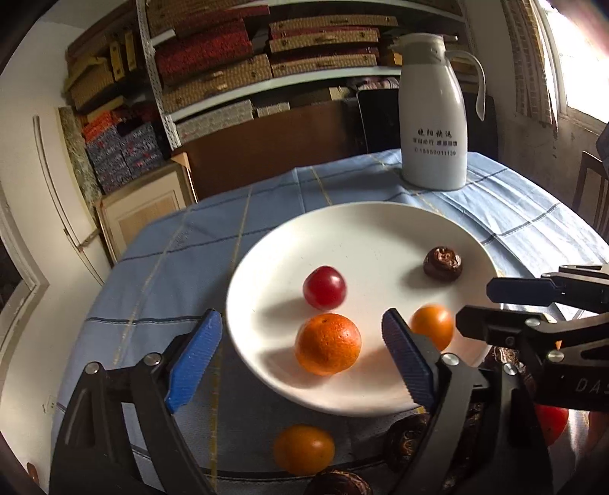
### Suppose a light puff of air blows the smaller orange fruit @ <433, 326> slightly toward the camera's left. Do the smaller orange fruit @ <433, 326> and the red plum end up closer together or further apart?
A: closer together
B: further apart
A: closer together

### Suppose the white thermos jug is pushed on its left side, camera view. Does it slide toward the red plum?
A: no
B: yes
A: no

